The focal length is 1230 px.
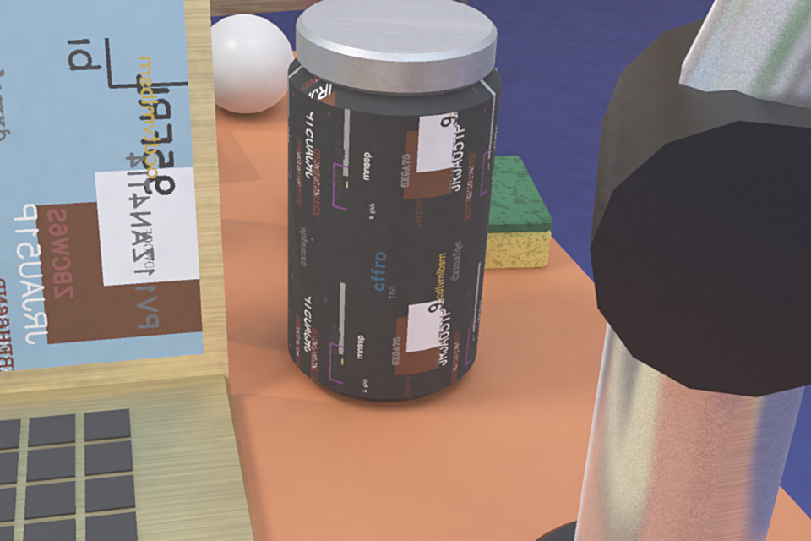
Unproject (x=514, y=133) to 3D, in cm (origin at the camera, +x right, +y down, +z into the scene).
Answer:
(24.1, -30.2, 272.5)

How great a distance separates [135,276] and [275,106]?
300 millimetres

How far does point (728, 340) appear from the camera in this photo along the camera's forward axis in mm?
260

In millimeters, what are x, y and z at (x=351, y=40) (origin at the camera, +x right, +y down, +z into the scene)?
(-18, -78, 417)

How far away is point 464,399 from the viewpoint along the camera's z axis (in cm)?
48.5

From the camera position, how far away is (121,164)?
440mm

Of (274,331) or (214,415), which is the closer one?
(214,415)

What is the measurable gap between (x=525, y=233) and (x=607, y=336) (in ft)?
0.878

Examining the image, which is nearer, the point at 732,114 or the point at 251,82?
the point at 732,114

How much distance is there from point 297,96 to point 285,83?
0.279 m

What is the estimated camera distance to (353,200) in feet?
1.419

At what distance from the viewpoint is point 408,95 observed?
41.6 cm

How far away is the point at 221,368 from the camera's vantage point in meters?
0.471

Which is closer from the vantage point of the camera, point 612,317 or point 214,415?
point 612,317

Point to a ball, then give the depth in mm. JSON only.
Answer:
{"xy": [249, 63], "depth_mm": 687}

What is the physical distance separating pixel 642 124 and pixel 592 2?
345.6 centimetres

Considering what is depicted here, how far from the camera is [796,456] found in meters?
1.760

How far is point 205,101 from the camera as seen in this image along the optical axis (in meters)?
0.441
